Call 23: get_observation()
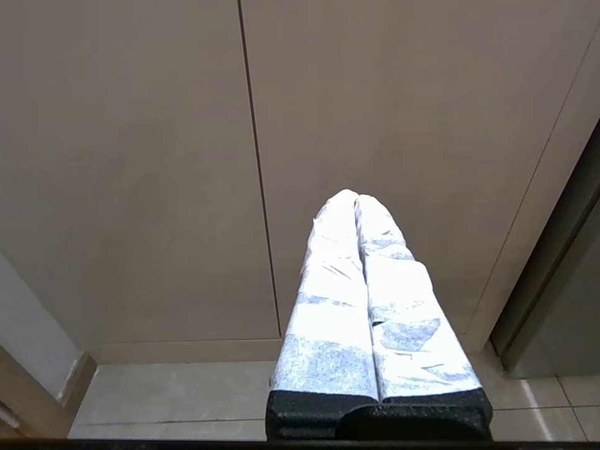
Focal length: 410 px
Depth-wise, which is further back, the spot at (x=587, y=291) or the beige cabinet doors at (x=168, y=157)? spot at (x=587, y=291)
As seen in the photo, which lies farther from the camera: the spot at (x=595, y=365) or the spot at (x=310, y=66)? spot at (x=595, y=365)
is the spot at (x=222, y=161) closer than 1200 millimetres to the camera Yep.
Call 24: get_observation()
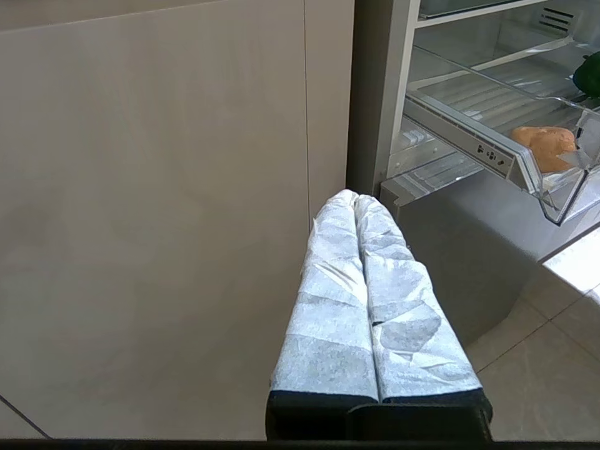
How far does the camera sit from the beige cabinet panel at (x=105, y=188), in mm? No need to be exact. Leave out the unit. 437
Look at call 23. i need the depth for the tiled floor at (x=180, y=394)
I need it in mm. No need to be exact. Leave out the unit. 1064
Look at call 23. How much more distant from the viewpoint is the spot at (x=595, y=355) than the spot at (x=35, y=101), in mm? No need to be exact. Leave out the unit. 362
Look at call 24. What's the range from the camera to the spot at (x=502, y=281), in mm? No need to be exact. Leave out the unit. 1056
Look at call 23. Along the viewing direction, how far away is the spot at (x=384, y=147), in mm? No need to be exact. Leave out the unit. 651
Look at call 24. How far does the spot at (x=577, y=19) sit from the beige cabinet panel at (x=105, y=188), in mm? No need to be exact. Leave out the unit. 895
